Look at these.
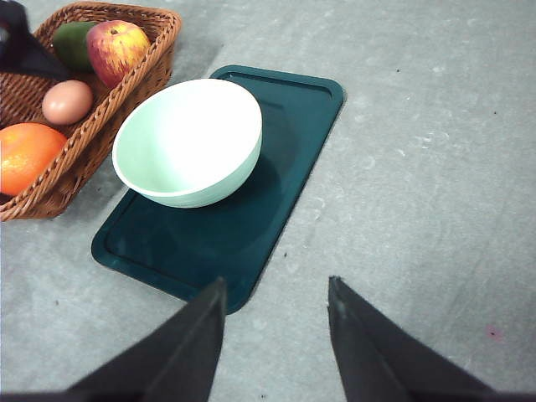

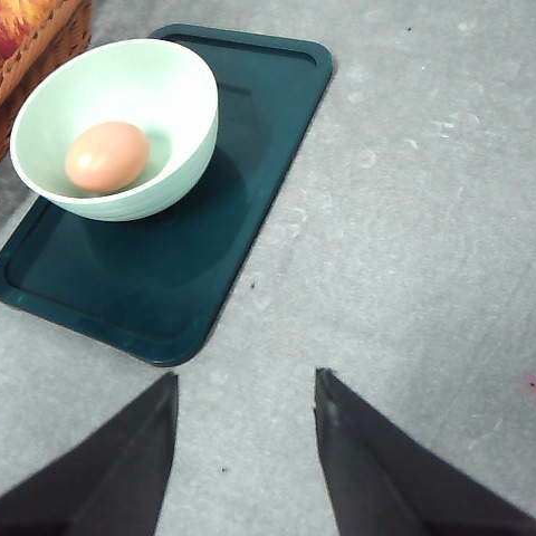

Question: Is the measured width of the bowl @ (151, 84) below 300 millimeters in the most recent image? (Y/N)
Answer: Y

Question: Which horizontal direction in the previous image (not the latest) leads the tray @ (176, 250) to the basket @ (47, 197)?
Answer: Left

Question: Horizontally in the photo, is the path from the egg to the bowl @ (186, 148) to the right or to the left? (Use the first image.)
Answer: Right

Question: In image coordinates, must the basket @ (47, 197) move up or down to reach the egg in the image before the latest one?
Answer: Up

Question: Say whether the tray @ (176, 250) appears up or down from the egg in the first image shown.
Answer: Down

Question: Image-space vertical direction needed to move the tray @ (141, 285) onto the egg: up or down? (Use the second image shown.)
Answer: Up

